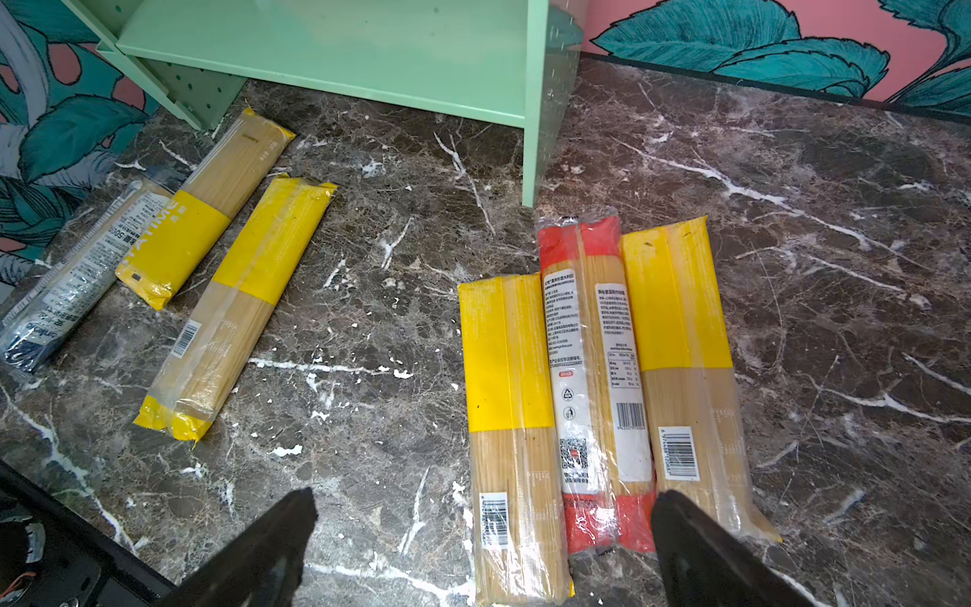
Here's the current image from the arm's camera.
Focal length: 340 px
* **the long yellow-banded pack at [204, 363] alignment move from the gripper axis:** Left by 0.287 meters, then down by 0.116 meters
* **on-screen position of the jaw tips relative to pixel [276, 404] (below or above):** Below
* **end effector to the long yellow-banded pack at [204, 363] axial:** 0.238 meters
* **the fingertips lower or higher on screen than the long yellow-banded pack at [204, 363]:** Lower
